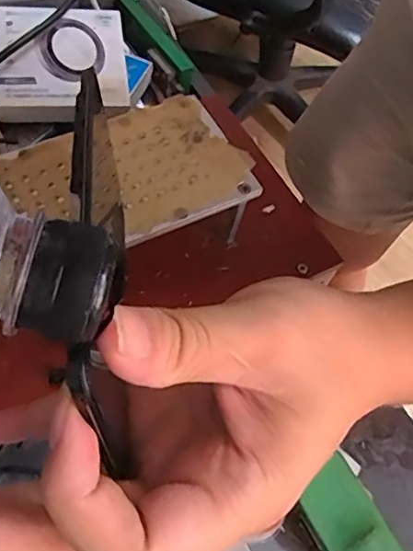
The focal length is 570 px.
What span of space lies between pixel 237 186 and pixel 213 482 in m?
0.178

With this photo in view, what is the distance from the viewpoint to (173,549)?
16.3cm

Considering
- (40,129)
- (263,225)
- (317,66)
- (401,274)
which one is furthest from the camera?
(317,66)

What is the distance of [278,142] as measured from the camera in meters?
1.522

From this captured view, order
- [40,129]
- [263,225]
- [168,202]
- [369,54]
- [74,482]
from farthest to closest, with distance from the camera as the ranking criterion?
[369,54]
[40,129]
[263,225]
[168,202]
[74,482]

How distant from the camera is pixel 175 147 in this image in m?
0.321

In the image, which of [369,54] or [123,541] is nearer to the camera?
[123,541]

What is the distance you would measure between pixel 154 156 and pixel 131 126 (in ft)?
0.084

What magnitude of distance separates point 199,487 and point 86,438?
37 millimetres

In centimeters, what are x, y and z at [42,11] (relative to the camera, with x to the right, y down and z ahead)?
(-13.8, -22.3, 45.3)

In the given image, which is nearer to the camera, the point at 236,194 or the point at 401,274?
the point at 236,194

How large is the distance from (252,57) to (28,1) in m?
1.182

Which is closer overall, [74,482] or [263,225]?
[74,482]

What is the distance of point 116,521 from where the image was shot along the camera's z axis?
16.0cm

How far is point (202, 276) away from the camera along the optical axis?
34.8 cm

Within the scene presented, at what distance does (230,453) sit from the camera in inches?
7.23

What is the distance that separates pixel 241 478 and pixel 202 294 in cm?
17.3

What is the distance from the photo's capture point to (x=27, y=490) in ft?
0.656

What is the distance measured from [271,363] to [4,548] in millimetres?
95

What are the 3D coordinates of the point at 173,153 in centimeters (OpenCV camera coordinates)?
(-1.9, -7.0, 31.9)

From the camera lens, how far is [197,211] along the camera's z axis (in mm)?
304

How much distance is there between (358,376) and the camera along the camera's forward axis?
0.695 feet

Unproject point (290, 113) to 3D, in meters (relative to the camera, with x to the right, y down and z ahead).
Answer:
(0.232, -0.450, 1.555)
